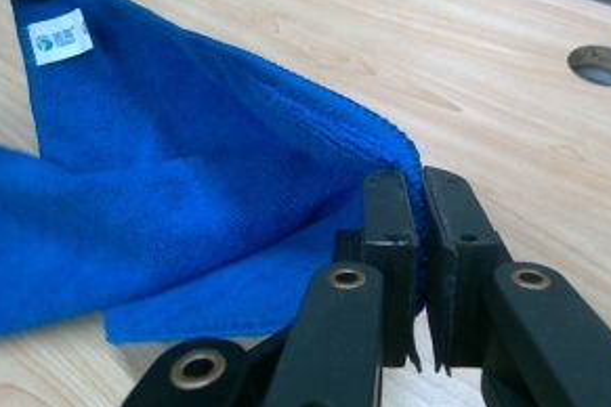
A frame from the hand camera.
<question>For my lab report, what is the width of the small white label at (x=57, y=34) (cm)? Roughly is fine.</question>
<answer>2 centimeters</answer>
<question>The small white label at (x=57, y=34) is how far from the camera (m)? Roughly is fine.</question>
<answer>Its depth is about 0.23 meters.</answer>
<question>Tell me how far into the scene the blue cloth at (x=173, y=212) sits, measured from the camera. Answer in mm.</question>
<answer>227 millimeters from the camera.</answer>
